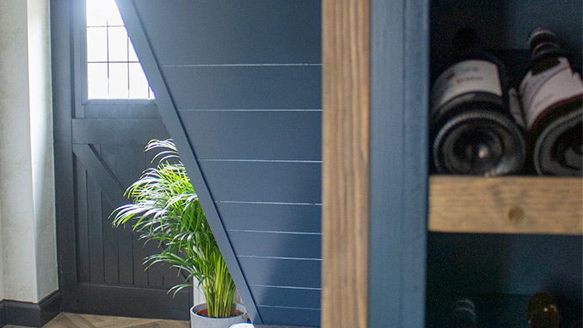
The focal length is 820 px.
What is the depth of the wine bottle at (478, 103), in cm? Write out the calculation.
Edges: (472, 29), (476, 177)
Physical size ≈ 13.4 cm
Size in the image = √((476 − 472)² + (177 − 29)²) = 148 px
Distance from the camera = focal length × physical size ÷ size in the image = 820 × 13.4 ÷ 148 = 74.2 cm
